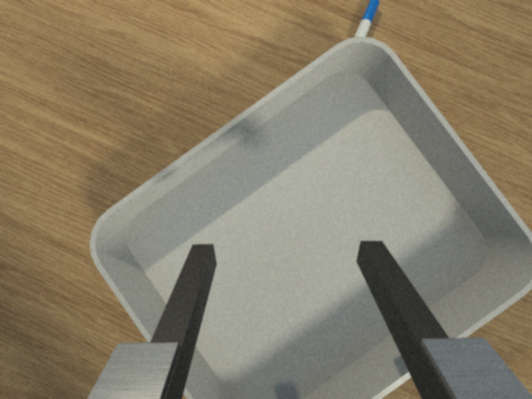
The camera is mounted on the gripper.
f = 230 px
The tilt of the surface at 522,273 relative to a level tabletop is 90°.
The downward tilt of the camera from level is 88°.
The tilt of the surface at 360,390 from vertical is 0°.
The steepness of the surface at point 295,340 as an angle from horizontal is 0°.
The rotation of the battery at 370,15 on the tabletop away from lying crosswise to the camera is 67°.
